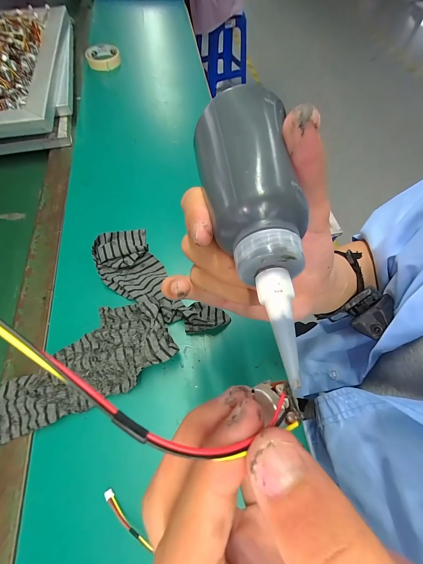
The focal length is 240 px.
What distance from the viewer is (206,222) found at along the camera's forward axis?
11.7 centimetres

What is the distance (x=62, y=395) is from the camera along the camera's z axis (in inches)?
11.38

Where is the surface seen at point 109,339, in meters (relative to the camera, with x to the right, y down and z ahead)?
(-0.126, 0.071, 0.300)

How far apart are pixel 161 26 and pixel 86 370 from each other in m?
1.167

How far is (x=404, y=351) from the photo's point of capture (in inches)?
8.90

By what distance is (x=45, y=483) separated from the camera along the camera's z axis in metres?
0.257

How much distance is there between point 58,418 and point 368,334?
341 mm

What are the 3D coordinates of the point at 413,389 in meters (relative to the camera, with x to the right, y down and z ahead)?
(0.186, 0.099, 0.223)

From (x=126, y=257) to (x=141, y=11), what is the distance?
3.479 ft

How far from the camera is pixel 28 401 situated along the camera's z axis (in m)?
0.278

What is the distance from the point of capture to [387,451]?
0.229 m

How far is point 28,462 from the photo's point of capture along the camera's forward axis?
10.24 inches

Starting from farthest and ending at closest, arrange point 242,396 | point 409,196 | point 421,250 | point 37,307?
point 37,307 > point 409,196 > point 421,250 > point 242,396

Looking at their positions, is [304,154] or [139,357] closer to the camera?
[304,154]

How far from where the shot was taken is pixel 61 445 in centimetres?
27.0

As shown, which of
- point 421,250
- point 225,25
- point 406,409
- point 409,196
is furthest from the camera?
point 225,25

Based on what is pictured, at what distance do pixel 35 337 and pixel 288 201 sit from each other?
14.29 inches

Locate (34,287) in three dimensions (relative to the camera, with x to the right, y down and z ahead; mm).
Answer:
(-259, 9, 355)

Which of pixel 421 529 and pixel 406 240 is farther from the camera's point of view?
pixel 406 240

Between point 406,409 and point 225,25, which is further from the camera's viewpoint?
point 225,25

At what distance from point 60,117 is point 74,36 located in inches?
16.25

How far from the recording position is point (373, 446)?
0.245 meters

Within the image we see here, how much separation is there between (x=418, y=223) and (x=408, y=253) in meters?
0.031
